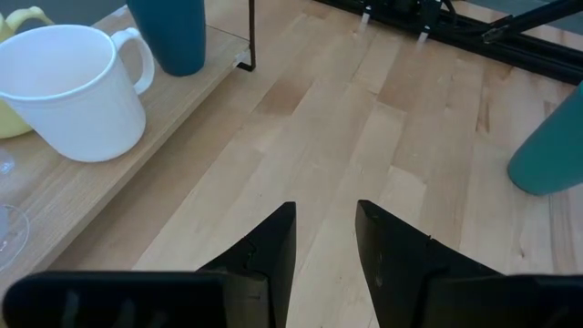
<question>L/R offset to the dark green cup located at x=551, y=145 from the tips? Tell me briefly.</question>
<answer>From here, 262 mm to the right.</answer>
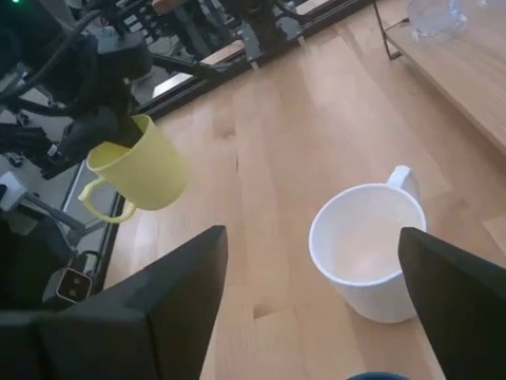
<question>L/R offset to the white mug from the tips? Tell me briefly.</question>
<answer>From here, 62 mm to the right.</answer>
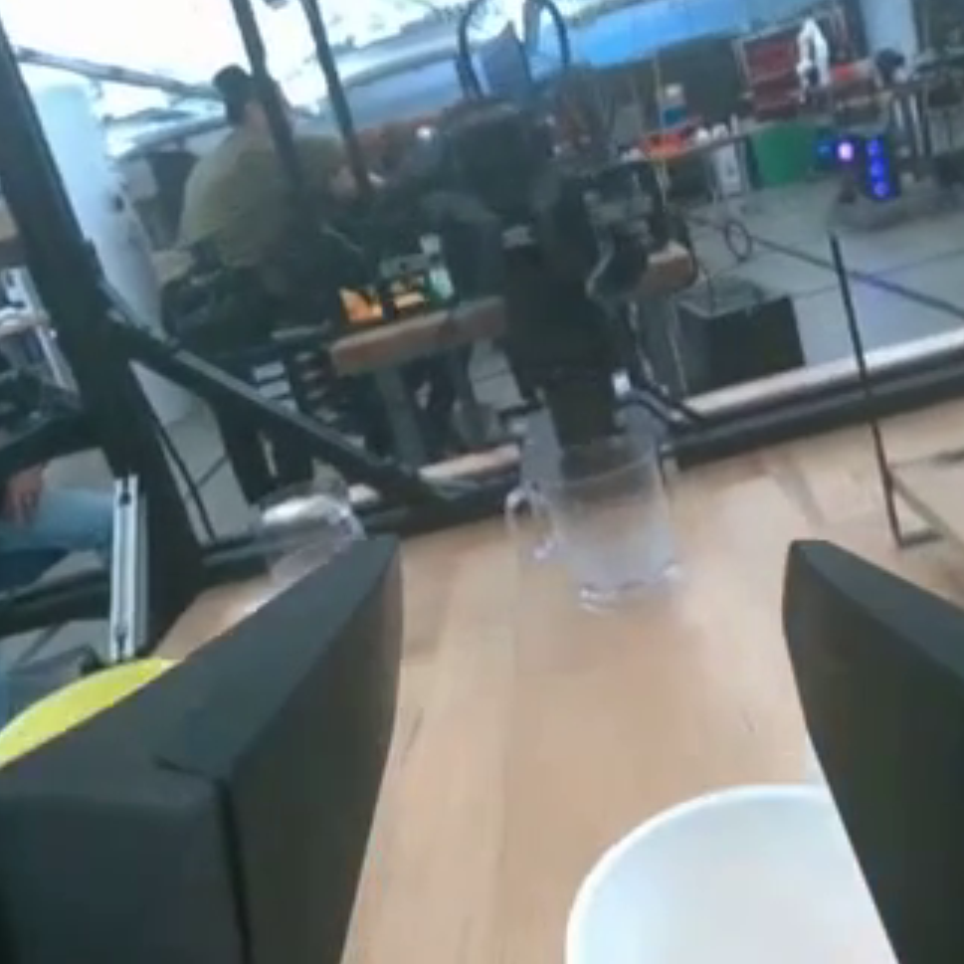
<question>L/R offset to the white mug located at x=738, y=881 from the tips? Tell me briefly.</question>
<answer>From here, 47 mm to the right.</answer>
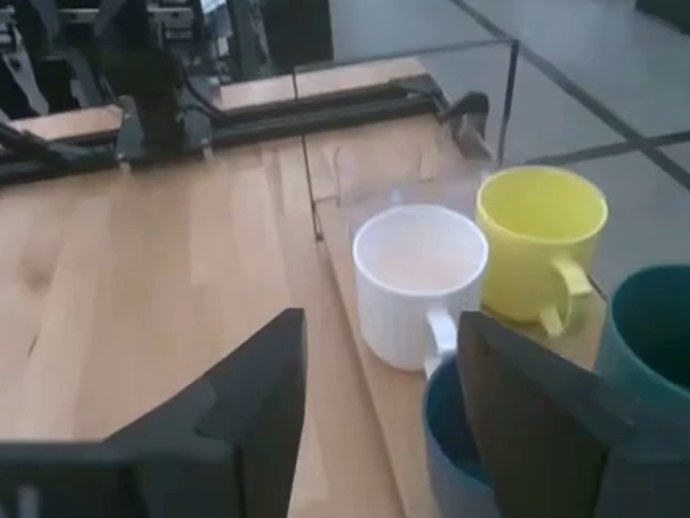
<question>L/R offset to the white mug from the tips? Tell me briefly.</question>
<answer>From here, 46 mm to the right.</answer>
